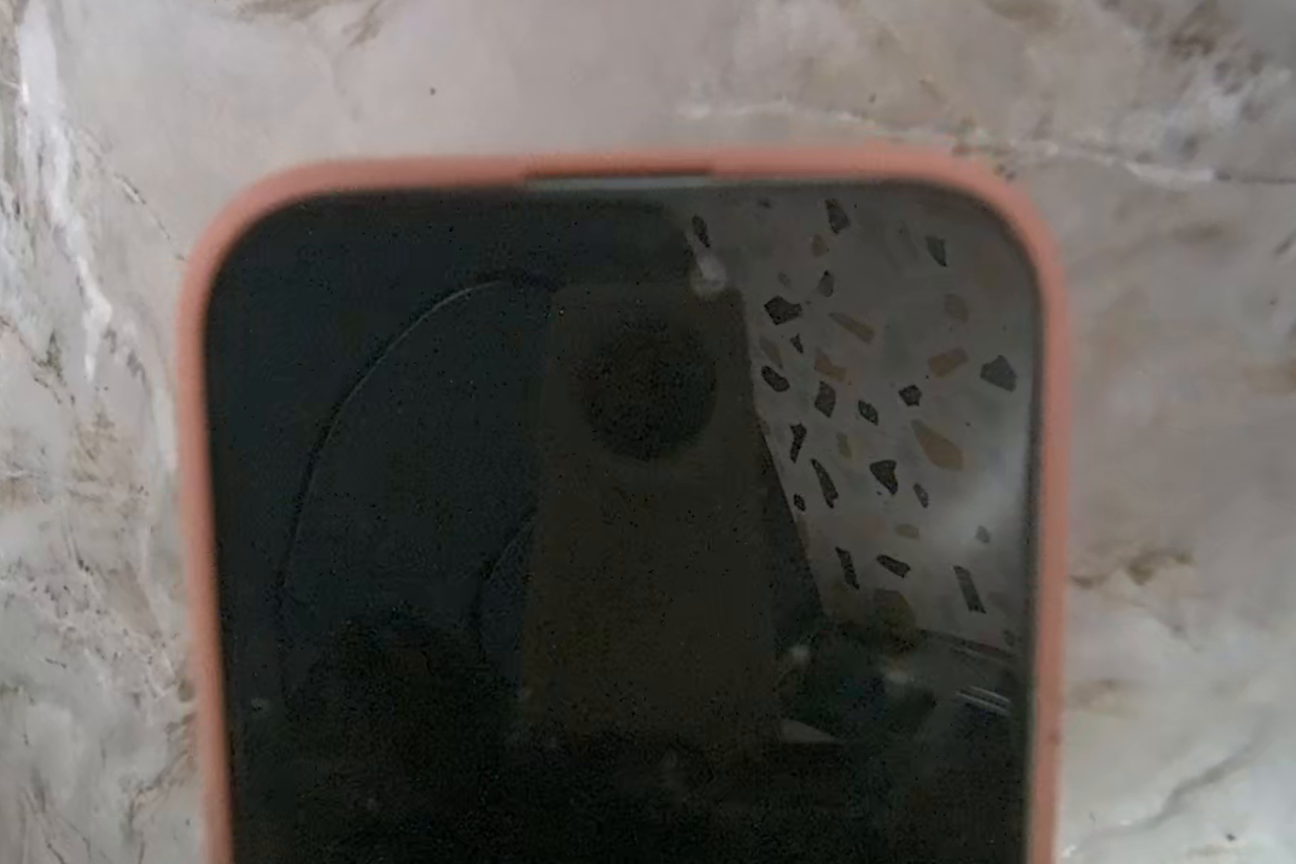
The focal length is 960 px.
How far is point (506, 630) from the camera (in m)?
0.080
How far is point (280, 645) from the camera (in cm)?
8.0
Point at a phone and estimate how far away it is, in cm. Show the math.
Location: (729, 695)
Endpoints: (205, 764), (1052, 764)
Span in the image = 1052 - 205 = 847 px
Physical span: about 7.1 cm
Depth = focal length * physical span / span in the image = 960 * 7.1 / 847 = 8.0 cm
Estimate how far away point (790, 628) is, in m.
0.079
